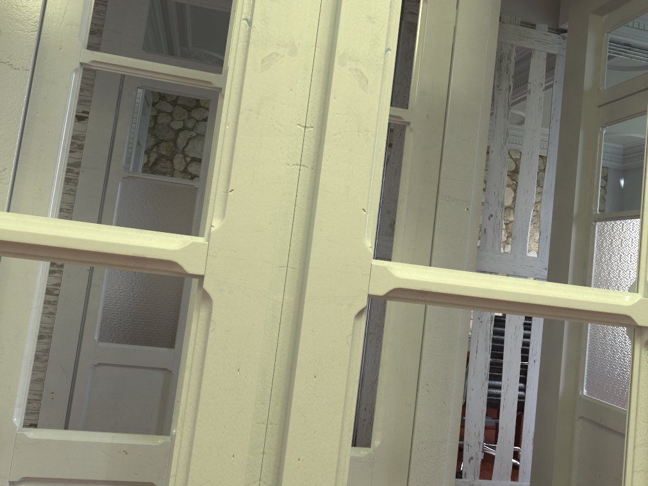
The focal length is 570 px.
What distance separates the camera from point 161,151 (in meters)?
2.84

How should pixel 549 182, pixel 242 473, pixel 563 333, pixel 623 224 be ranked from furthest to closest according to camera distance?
pixel 549 182, pixel 563 333, pixel 623 224, pixel 242 473

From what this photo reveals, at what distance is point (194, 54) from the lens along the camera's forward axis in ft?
9.47

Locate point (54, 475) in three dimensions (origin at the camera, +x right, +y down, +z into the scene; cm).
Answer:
(-61, 52, 131)

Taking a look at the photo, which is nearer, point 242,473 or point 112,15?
point 242,473

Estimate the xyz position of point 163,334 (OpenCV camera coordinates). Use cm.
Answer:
(-79, 45, 283)

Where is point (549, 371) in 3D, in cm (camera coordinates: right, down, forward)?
(114, 65, 291)

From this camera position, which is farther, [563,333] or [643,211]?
[563,333]

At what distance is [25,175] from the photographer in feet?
4.29

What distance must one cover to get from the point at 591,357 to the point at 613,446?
400 mm

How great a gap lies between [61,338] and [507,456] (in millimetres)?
2433

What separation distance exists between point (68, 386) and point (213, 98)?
1565 millimetres

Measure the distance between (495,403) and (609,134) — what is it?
1.83 meters

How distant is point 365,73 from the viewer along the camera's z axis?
59 centimetres

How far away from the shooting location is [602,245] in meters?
2.76

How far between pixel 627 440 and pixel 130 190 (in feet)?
8.40

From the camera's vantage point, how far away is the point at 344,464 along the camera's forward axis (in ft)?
1.93

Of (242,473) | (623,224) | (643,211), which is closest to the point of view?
(242,473)

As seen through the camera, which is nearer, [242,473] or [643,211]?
[242,473]

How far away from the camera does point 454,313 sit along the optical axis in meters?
1.51

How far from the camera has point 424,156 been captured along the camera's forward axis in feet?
4.97

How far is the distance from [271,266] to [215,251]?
0.19 ft

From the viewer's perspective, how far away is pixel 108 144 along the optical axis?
2.78 metres
